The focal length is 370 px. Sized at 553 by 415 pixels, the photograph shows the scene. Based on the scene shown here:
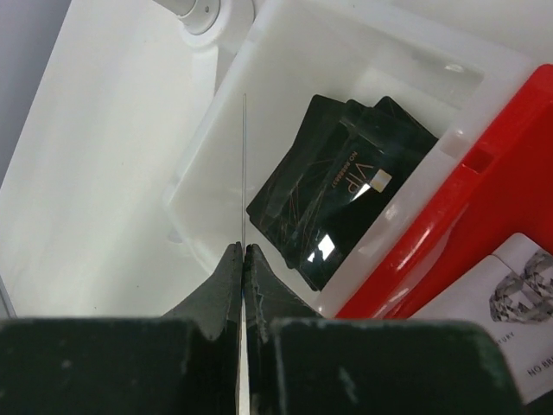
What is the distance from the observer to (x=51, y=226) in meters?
0.438

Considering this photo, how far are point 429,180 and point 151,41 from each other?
31.4 cm

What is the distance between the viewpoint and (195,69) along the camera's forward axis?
11.42 inches

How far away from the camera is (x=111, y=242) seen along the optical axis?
0.369 m

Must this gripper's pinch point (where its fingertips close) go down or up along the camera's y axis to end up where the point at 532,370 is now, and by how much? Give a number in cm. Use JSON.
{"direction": "down", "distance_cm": 5.6}

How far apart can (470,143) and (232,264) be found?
0.300 ft

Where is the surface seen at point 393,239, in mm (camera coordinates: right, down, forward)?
(44, 12, 145)

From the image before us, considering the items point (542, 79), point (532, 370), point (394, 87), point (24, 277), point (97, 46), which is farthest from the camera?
point (24, 277)

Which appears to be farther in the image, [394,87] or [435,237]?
[394,87]

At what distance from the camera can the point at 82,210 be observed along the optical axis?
0.402 m

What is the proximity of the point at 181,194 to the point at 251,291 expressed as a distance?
13.3 cm

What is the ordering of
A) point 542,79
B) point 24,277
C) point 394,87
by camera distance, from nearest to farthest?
point 542,79
point 394,87
point 24,277

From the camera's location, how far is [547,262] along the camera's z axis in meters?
0.176

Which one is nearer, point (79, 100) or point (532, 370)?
point (532, 370)

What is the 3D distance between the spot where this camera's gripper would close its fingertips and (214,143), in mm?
82

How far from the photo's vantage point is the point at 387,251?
0.146 meters

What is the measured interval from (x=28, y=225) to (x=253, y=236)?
1.223 feet

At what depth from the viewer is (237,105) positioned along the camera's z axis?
200 mm

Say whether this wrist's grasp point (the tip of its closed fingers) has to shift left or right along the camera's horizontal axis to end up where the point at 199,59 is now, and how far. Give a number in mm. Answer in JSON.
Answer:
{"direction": "left", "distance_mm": 47}

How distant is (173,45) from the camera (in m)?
0.334

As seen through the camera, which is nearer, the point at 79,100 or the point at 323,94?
the point at 323,94

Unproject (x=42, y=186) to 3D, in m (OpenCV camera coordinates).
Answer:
(-0.300, -0.027, 0.455)

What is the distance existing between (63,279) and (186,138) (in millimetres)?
244

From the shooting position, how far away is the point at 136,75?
361 mm

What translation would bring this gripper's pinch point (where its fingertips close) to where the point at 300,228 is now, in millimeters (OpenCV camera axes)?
(28, -4, 92)

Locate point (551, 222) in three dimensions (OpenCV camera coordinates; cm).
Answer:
(12.6, 0.7, 18.0)

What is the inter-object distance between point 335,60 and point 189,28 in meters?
0.125
